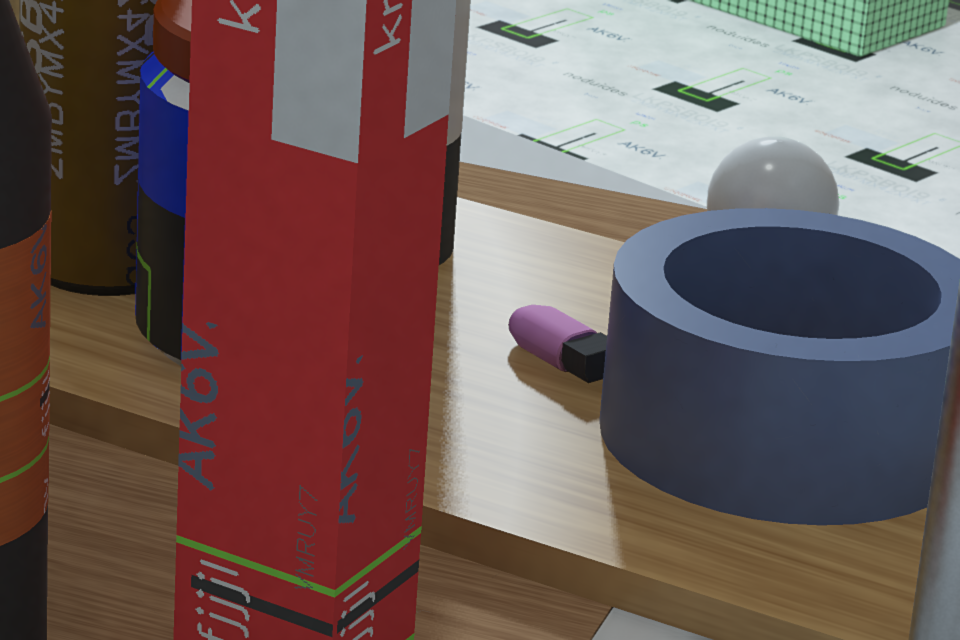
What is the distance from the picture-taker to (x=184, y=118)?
0.835 metres

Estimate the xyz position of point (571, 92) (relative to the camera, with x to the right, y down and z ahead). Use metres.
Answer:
(0.099, -0.246, 3.314)

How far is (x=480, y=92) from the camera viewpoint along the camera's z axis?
10.812ft

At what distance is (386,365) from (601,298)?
0.831 ft

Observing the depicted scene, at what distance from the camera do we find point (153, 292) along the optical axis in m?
0.865

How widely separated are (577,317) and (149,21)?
15.7 centimetres

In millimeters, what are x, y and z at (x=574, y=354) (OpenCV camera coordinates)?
(27, 10, 877)

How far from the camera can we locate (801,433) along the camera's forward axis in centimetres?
80.0

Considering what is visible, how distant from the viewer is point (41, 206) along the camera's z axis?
69.3cm

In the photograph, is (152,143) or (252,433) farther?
(152,143)

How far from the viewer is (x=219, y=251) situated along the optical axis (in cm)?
68.3

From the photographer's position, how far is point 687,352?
0.804 meters

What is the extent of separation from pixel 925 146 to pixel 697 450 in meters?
2.468

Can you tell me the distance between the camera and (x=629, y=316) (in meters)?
0.822

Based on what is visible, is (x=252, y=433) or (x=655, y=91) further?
(x=655, y=91)

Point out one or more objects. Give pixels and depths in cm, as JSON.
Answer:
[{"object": "plug", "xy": [560, 341], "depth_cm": 88.2}]

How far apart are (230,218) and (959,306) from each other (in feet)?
0.551

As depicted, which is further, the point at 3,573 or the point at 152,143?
the point at 152,143
